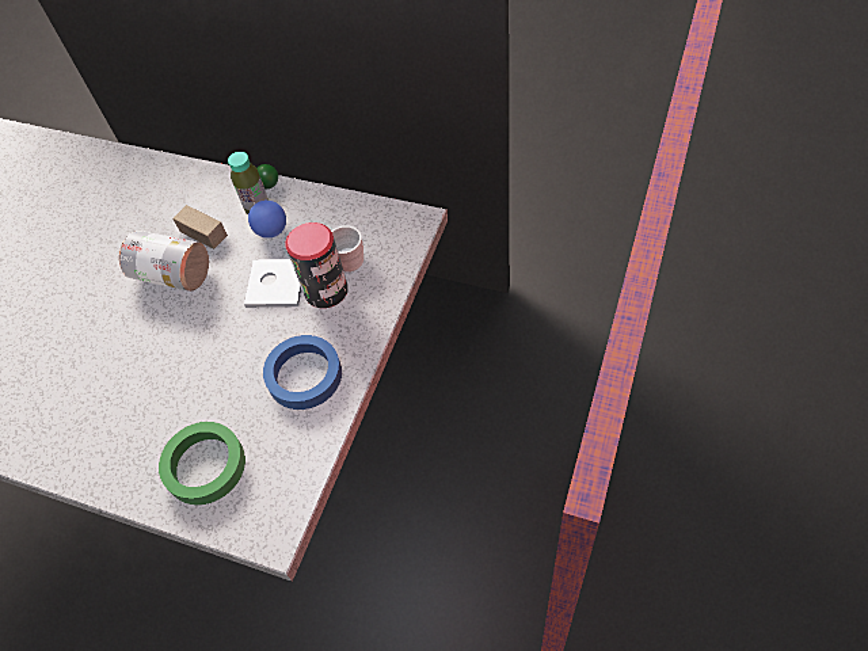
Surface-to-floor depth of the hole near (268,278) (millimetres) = 7 millimetres
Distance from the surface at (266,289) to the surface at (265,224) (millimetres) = 103 millimetres
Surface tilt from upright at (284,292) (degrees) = 90 degrees
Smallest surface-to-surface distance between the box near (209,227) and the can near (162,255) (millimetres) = 24 millimetres
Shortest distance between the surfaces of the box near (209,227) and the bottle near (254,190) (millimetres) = 49 millimetres
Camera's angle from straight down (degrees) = 34 degrees
